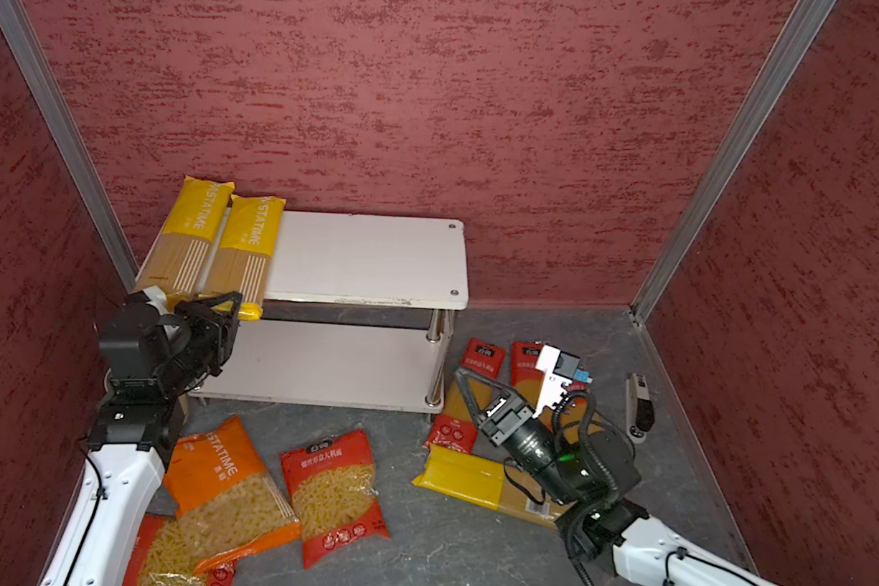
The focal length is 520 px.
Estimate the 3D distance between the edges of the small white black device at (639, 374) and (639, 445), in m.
0.146
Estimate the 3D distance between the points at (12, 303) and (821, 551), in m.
1.288
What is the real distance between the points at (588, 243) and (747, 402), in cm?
43.1
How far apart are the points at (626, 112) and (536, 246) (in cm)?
30.3
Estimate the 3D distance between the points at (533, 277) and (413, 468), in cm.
54.3
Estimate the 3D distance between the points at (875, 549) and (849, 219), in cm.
45.5
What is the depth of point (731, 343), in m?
0.982
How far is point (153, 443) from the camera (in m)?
0.530
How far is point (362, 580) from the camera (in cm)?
84.5
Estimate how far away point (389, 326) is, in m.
1.178
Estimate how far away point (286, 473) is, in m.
0.937
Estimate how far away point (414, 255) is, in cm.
82.2
